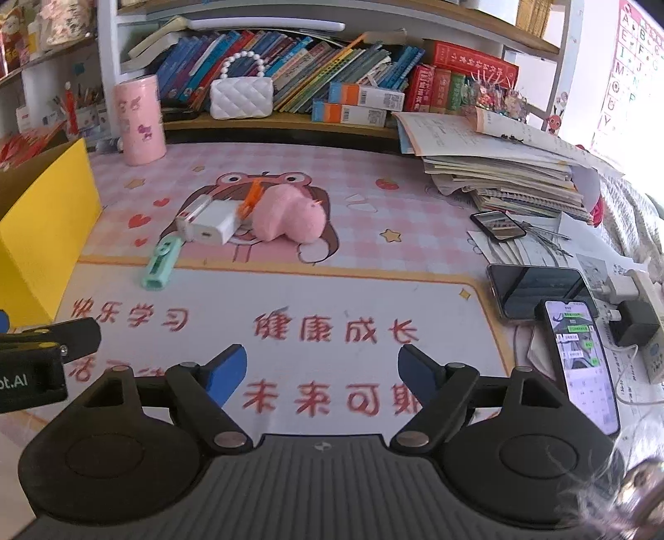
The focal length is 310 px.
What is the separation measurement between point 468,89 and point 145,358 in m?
0.704

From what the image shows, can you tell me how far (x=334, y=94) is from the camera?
0.532 m

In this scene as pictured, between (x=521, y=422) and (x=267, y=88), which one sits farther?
(x=267, y=88)

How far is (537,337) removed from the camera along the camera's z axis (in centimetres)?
25.3

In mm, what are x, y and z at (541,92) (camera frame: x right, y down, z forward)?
(550, -453, 518)

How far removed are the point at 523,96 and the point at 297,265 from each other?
67.3 cm

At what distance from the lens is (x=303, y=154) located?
0.532 m

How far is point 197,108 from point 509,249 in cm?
66.4

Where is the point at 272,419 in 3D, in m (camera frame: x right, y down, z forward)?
(-0.033, 0.101, 0.200)

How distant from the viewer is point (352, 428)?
0.198 m

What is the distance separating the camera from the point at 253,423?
0.196m

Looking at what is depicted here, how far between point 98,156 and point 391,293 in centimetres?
68.7

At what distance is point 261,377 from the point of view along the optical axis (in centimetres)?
22.3

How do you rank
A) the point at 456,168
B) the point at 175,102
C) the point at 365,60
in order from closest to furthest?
the point at 456,168
the point at 365,60
the point at 175,102

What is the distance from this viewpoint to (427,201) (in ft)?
1.442

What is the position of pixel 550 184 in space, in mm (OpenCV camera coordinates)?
(364, -144, 374)

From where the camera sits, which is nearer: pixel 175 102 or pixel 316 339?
pixel 316 339

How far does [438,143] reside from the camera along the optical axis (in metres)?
0.387

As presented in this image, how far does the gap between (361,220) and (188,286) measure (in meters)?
0.222

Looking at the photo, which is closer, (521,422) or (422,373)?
(521,422)

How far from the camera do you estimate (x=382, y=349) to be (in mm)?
249

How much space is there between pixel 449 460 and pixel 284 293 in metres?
0.247

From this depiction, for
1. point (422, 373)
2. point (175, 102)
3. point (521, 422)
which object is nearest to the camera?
point (521, 422)
